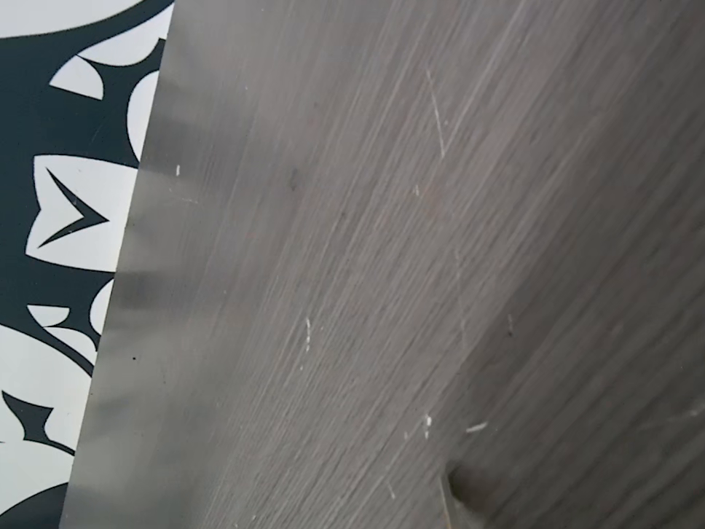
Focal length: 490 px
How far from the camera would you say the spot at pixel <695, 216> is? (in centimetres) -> The estimated depth of the spot at pixel <695, 216> from the camera is 7.8 cm.
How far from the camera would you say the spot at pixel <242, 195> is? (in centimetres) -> The estimated depth of the spot at pixel <242, 195> from the camera is 26.0 cm.
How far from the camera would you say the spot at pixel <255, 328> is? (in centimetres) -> The estimated depth of the spot at pixel <255, 328> from the camera is 23.3 cm.
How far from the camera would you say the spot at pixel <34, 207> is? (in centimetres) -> The estimated depth of the spot at pixel <34, 207> from the camera is 51.3 cm.
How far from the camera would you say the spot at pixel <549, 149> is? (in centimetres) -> The estimated depth of the spot at pixel <549, 149> from the camera is 10.6 cm.
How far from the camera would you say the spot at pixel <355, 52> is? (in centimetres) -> The estimated depth of the spot at pixel <355, 52> from the camera is 18.0 cm.
